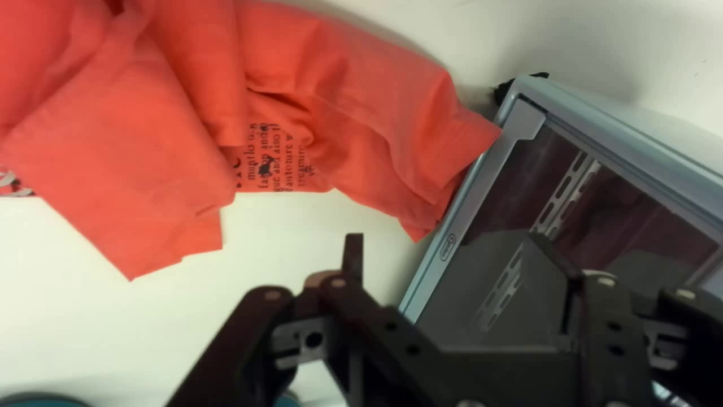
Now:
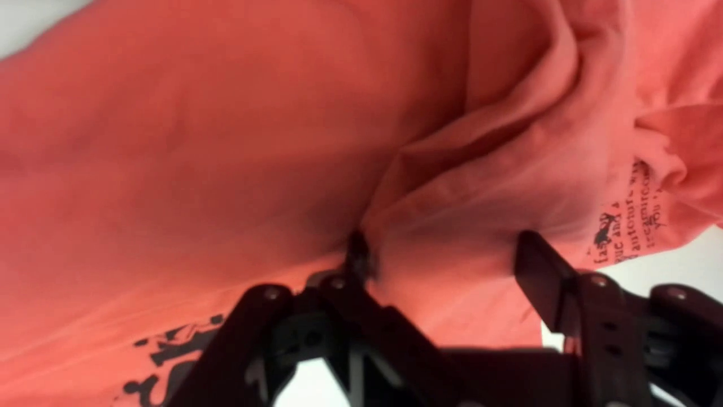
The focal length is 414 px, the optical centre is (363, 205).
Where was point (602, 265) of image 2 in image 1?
[263, 190]
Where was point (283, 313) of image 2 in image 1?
on the gripper
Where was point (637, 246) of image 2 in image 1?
[290, 183]
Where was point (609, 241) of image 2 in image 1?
[270, 174]
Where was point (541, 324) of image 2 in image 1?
[221, 222]
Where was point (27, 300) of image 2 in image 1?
out of view
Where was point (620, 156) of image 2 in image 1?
[241, 112]
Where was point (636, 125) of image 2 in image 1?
[285, 99]
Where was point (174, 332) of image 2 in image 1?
out of view
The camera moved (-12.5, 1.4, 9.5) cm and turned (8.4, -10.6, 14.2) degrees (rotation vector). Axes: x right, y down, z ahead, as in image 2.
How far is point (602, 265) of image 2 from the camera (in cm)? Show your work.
Match in image 1: (263, 190)
Lens distortion: small
With the camera's turn undone = (263, 190) rotated by (-8.4, 10.6, -14.2) degrees = (347, 265)
Parallax in x = 347 − 602 = -255 px
Pixels from centre = 347 − 363 = -16 px
Depth = (focal length × move right − pixels from centre × move ahead) / parallax = (414 × (-12.5) − (-16) × 9.5) / (-255) = (-5175 − (-152)) / (-255) = -5023 / (-255) = 19.7 cm
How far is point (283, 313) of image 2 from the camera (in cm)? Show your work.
Match in image 1: it moves with the camera, so can't triangulate
Depth by eye ≈ 10.9 cm
